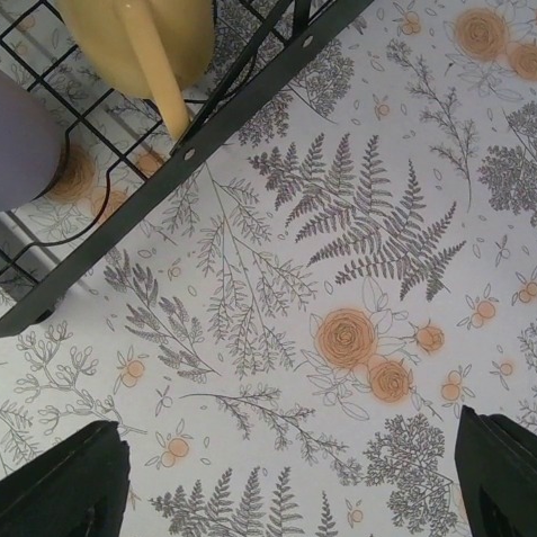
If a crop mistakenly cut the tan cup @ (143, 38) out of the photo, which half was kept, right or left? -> right
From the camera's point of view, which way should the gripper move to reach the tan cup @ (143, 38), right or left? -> left
